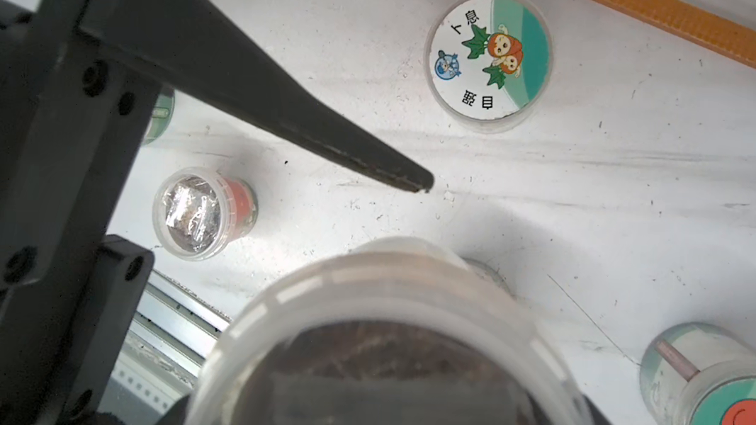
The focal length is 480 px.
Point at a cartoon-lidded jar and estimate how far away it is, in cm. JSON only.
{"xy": [486, 59], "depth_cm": 30.6}
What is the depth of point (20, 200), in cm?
9.1
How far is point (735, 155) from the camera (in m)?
0.35
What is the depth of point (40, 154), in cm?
9.2
